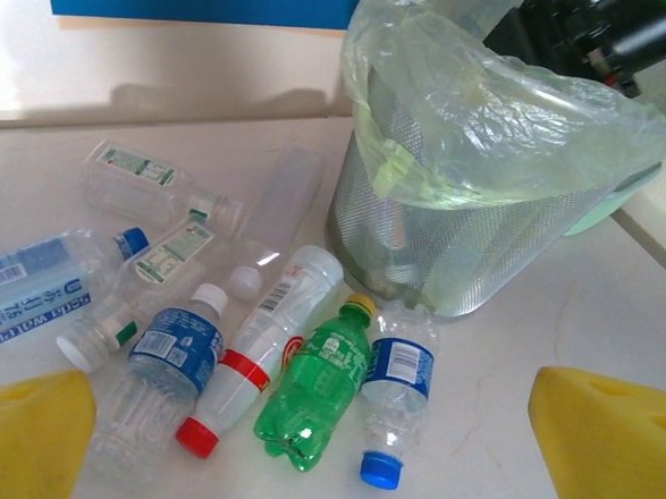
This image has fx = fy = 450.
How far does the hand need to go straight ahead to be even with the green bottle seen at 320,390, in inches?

7.4 in

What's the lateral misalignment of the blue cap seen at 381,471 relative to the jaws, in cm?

5.6 cm right

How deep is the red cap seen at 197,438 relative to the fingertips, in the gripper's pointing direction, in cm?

15.7 cm

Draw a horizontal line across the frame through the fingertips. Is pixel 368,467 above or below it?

Below

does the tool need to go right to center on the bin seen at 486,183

Yes

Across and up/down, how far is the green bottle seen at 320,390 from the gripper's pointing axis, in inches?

0.4 in right, 7.6 in down

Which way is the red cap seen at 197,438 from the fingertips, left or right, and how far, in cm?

8.1 cm left

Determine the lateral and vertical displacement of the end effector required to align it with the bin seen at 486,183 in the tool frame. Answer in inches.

4.8 in right, 1.4 in down

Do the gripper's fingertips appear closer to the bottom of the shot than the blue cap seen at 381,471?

No

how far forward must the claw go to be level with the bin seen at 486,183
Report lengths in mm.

222 mm

